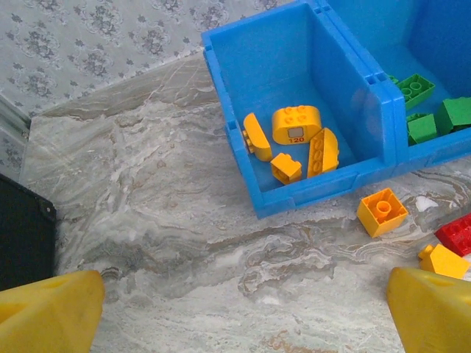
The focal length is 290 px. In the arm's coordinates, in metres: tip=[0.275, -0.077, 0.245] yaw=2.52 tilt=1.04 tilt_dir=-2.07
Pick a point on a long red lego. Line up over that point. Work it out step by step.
Long red lego: at (453, 234)
Going straight down, the gripper lands at: (289, 338)
Error right in the picture ≈ 0.168 m
Error up in the picture ≈ 0.086 m
Picture right, in the arm's axes = (cos(yaw), sin(yaw)) = (cos(2.52), sin(2.52)) = (-0.813, 0.582)
Picture up, in the arm's axes = (-sin(yaw), cos(yaw)) = (-0.582, -0.813)
Move = error right × picture right + error up × picture up = 0.168 × (-0.813, 0.582) + 0.086 × (-0.582, -0.813) = (-0.187, 0.028) m
New position = tip + move = (0.275, -0.077) + (-0.187, 0.028) = (0.088, -0.049) m
Distance to move = √((-0.187)² + 0.028²) = 0.189 m
Lined up before the move (within 0.02 m)? 0.189 ≥ 0.02, so no
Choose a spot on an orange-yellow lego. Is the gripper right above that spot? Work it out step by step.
Orange-yellow lego: at (381, 212)
Going straight down, the gripper lands at: (289, 338)
Error right in the picture ≈ 0.101 m
Error up in the picture ≈ 0.106 m
Picture right, in the arm's axes = (cos(yaw), sin(yaw)) = (cos(2.52), sin(2.52)) = (-0.813, 0.582)
Picture up, in the arm's axes = (-sin(yaw), cos(yaw)) = (-0.582, -0.813)
Move = error right × picture right + error up × picture up = 0.101 × (-0.813, 0.582) + 0.106 × (-0.582, -0.813) = (-0.144, -0.027) m
New position = tip + move = (0.275, -0.077) + (-0.144, -0.027) = (0.131, -0.104) m
Distance to move = √((-0.144)² + (-0.027)²) = 0.147 m
Lined up (within 0.02 m)? 0.147 ≥ 0.02, so no
